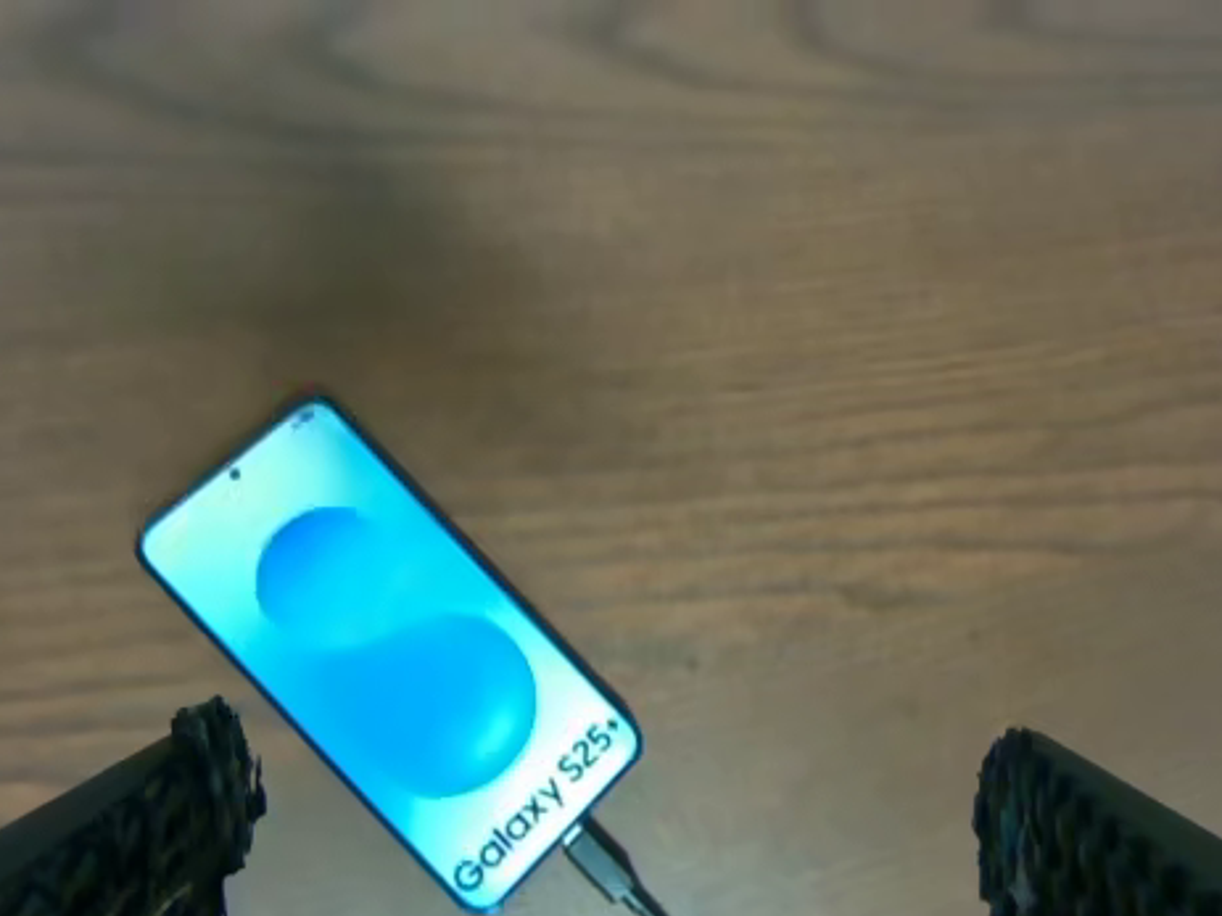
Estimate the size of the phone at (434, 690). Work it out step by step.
True span ≈ 15.7 cm
Edges: (225, 466), (565, 830)
Span in the image = √((565 − 225)² + (830 − 466)²) = 498 px
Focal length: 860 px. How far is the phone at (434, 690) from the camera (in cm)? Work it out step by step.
Distance from the camera = focal length × true span ÷ span in the image = 860 × 15.7 ÷ 498 = 27.1 cm
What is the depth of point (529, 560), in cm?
29.1
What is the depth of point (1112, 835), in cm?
7.3
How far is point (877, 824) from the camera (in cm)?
29.5
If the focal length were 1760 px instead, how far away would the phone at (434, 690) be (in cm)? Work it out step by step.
Distance from the camera = focal length × true span ÷ span in the image = 1760 × 15.7 ÷ 498 = 55.5 cm
